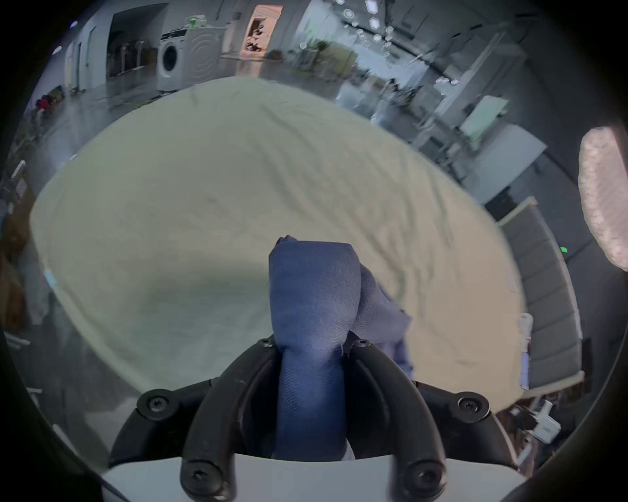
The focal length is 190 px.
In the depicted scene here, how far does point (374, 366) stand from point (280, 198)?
10.37 inches

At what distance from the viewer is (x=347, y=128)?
1.750 ft

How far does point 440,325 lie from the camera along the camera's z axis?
10.51 inches

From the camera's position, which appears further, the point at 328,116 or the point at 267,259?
the point at 328,116

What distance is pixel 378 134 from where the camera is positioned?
0.624 m

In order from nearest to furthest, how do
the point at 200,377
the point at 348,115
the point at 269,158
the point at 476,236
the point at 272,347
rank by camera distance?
the point at 272,347 → the point at 200,377 → the point at 269,158 → the point at 476,236 → the point at 348,115

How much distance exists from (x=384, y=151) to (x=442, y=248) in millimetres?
368

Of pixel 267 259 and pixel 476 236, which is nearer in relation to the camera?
pixel 267 259

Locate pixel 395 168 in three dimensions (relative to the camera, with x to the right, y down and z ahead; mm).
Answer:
(246, -254, 494)

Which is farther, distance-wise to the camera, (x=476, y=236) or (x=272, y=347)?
(x=476, y=236)

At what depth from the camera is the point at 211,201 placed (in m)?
0.239

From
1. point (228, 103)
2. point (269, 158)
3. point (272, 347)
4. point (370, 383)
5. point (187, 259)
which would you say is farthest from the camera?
point (228, 103)

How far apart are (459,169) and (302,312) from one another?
14.748 ft

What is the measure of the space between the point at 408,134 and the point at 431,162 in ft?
10.035

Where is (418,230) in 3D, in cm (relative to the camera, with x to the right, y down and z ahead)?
(22.9, -4.7, 36.9)

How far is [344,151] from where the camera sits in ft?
1.413

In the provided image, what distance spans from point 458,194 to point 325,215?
75.9 cm

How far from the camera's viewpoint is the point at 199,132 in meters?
0.307

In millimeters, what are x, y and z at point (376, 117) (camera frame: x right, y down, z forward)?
(1122, -2413, 2649)

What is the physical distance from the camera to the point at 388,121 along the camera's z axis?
2774mm

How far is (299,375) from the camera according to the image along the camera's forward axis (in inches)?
2.92

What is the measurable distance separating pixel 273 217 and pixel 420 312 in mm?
275

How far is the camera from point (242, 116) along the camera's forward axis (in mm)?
384
